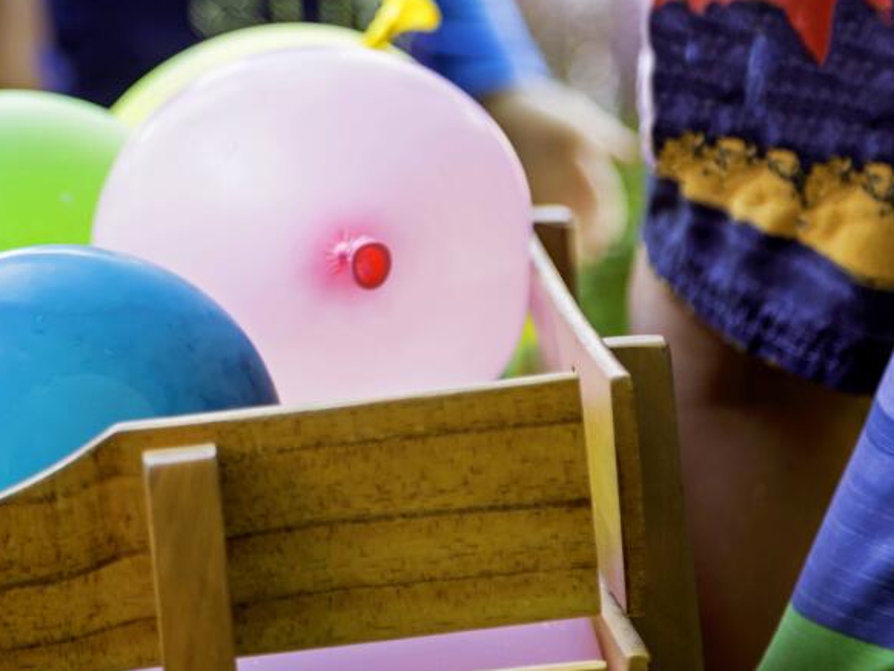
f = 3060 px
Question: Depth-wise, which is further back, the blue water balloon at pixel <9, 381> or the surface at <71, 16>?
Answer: The surface at <71, 16>

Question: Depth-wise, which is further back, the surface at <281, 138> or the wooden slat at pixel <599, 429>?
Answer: The surface at <281, 138>

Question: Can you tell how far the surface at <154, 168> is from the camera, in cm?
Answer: 75.9 centimeters

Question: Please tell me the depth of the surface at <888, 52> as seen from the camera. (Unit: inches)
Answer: 29.2 inches

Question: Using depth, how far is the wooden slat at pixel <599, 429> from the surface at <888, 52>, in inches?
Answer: 8.0 inches

